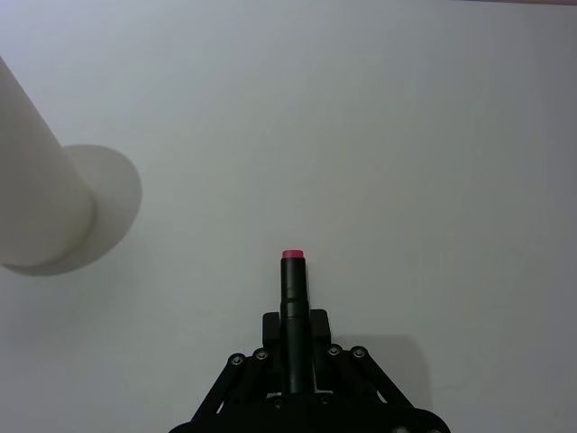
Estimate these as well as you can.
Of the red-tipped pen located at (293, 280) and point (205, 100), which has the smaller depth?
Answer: the red-tipped pen located at (293, 280)
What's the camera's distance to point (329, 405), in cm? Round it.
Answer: 11 centimetres
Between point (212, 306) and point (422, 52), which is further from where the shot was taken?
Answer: point (422, 52)
